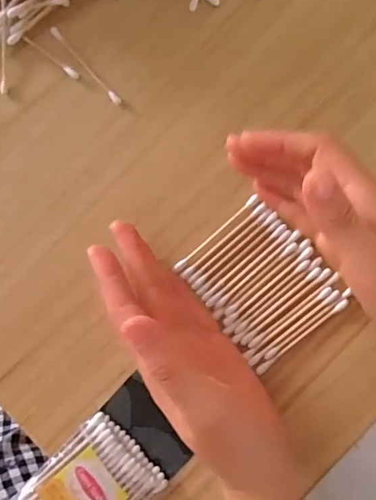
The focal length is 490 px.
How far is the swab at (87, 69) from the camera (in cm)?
32.6
